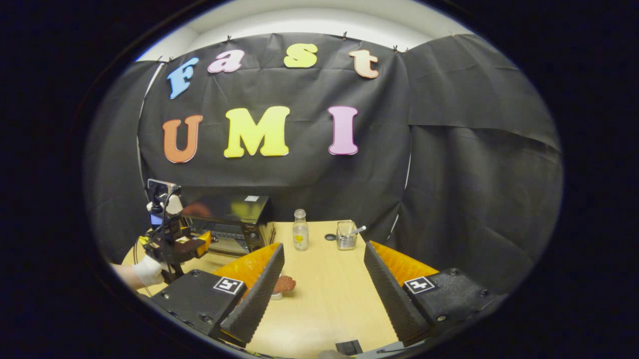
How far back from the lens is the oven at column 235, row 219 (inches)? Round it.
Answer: approx. 18 inches
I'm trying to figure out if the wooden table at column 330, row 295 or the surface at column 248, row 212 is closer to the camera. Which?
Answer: the wooden table at column 330, row 295
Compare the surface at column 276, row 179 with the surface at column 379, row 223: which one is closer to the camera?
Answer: the surface at column 276, row 179
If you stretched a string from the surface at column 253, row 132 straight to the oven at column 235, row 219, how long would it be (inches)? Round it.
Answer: approx. 22 inches
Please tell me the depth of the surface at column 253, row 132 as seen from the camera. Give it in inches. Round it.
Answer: approx. 31 inches
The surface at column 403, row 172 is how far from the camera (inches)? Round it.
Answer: approx. 37 inches
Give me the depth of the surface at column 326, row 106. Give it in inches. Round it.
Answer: approx. 32 inches
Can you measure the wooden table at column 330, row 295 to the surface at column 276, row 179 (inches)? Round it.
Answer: approx. 27 inches
